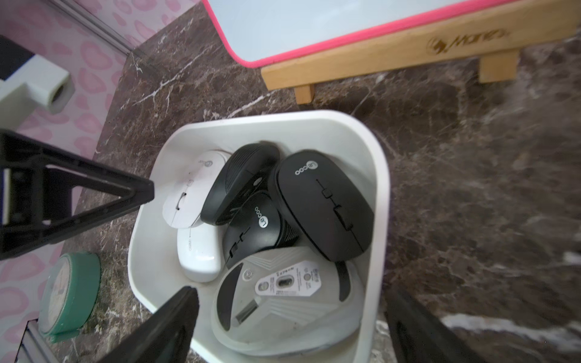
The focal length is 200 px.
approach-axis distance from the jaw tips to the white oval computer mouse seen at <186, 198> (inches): 4.6
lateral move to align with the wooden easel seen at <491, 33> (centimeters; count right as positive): +11.0
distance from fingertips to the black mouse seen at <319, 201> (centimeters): 6.8
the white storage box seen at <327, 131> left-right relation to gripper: right
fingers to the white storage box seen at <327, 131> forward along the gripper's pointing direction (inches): 3.3
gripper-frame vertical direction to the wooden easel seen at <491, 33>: up
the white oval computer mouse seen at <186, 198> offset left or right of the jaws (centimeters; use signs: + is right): -10.6
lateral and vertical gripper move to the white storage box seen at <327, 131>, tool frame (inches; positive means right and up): (+1.1, +2.1)
